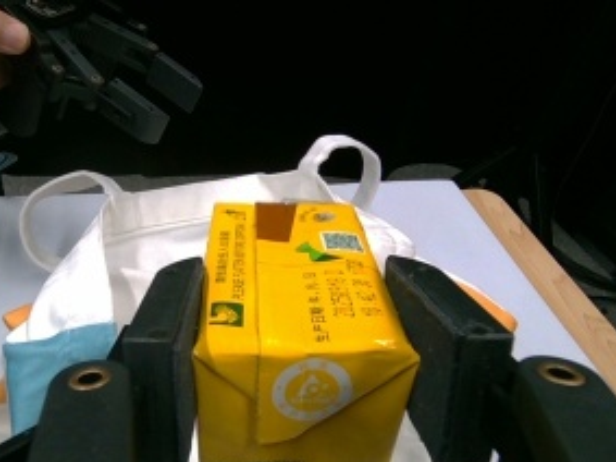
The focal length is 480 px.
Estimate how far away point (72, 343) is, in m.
0.229
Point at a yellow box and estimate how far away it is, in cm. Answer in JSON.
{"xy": [303, 354], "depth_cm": 7.0}
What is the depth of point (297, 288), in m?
0.084
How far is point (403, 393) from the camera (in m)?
0.076
